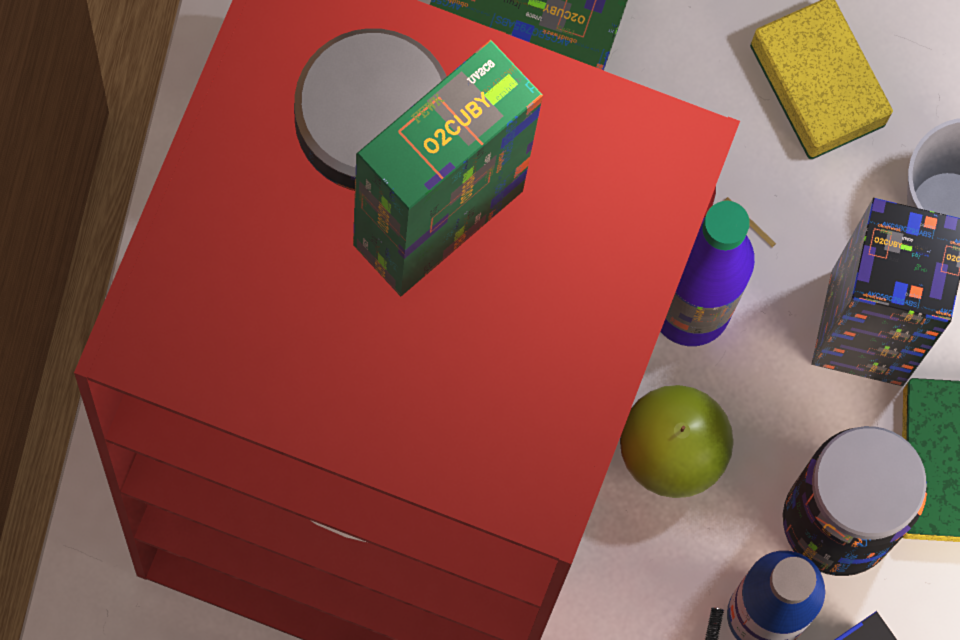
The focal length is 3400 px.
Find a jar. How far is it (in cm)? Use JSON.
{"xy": [855, 500], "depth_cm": 232.3}
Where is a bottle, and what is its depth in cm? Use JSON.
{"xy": [712, 277], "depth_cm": 234.0}
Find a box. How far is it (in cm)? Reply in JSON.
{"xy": [890, 293], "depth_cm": 230.7}
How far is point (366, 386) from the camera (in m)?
1.821
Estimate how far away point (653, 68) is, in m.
2.547
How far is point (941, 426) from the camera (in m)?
2.463
